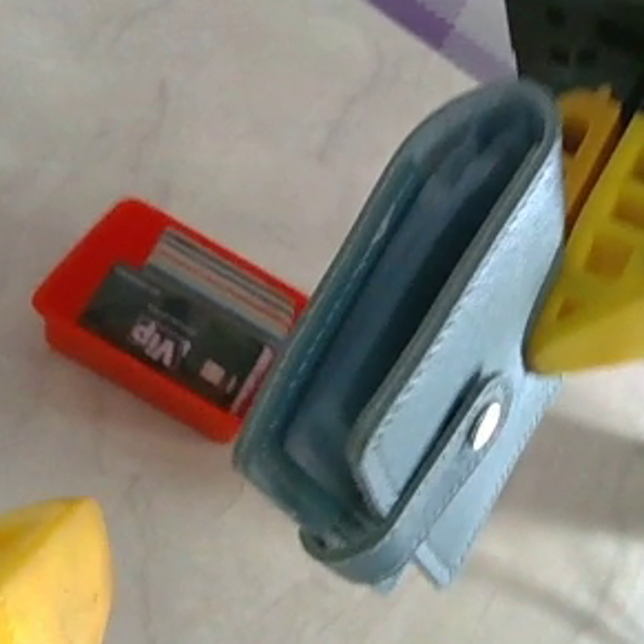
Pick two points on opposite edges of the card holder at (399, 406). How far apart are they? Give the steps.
Physical size: about 8.9 cm
Edge pixels: (316, 559), (559, 116)
Apparent size = sqrt((559 - 316)^2 + (559 - 116)^2) = 505 px
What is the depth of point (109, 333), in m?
0.443
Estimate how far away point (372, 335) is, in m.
0.141
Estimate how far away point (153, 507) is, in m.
0.426
